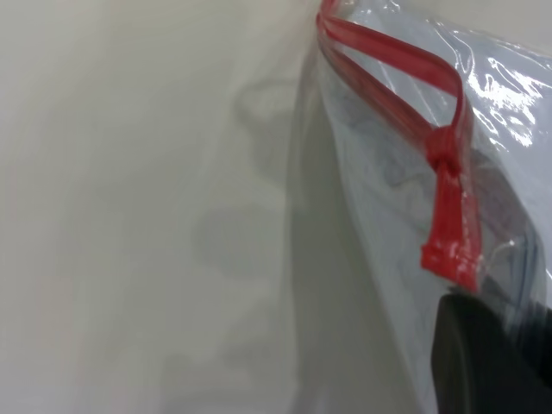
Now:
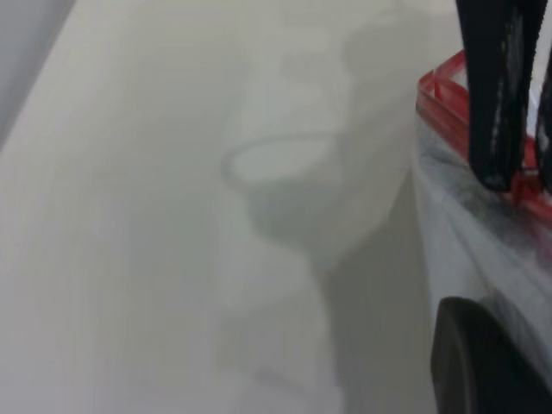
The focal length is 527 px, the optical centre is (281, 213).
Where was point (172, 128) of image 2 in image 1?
[138, 28]
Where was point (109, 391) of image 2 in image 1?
[52, 264]
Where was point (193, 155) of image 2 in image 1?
[160, 54]
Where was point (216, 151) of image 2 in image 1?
[184, 52]
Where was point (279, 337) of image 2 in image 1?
[241, 226]
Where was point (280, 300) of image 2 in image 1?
[244, 192]
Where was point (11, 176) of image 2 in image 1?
out of view
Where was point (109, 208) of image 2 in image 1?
[65, 94]
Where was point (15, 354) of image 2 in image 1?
out of view
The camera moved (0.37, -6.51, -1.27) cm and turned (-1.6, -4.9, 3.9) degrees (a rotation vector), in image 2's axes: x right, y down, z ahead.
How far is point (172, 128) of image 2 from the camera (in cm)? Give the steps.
Same point in image 1: (138, 28)
Lens distortion: small
Without the rotation = (138, 28) rotated by (1.6, 4.9, -3.9) degrees = (172, 24)
Disparity in y = 24 - 128 = -104 px
Pixels from centre = 24 - 213 = -189 px
Depth = (focal length · move down - pixels from centre · move ahead) / disparity = (527 · (-6.51) - (-189) · (-1.27)) / (-104) = (-3430.77 - 240.03) / (-104) = -3670.8 / (-104) = 35.3 cm
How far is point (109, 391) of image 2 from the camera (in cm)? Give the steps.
Same point in image 1: (52, 264)
Lens distortion: small
Without the rotation = (52, 264) rotated by (1.6, 4.9, -3.9) degrees = (108, 261)
Disparity in y = 261 - 391 = -130 px
Pixels from centre = 261 - 213 = 48 px
Depth = (focal length · move down - pixels from centre · move ahead) / disparity = (527 · (-6.51) - 48 · (-1.27)) / (-130) = (-3430.77 - (-60.96)) / (-130) = -3369.81 / (-130) = 25.9 cm
